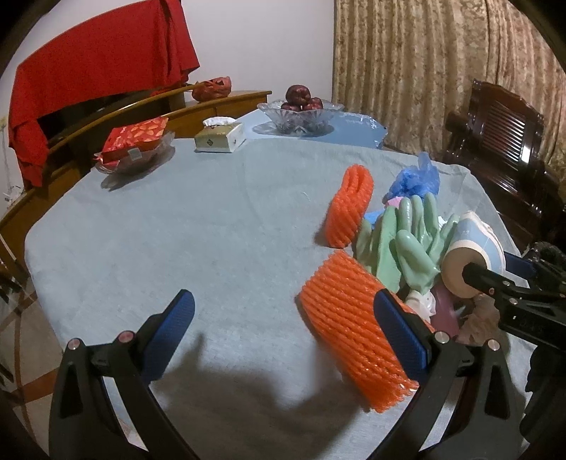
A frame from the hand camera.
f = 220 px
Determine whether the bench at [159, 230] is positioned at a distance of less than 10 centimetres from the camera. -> No.
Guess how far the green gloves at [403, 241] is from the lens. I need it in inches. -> It's 6.6 inches away.
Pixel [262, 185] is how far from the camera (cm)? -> About 37.3 centimetres.
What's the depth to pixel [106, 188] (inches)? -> Roughly 17.3 inches.
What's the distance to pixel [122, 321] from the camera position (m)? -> Roughly 0.177 metres from the viewpoint.
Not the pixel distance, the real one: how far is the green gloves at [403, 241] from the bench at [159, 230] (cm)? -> They're about 32.0 centimetres apart.
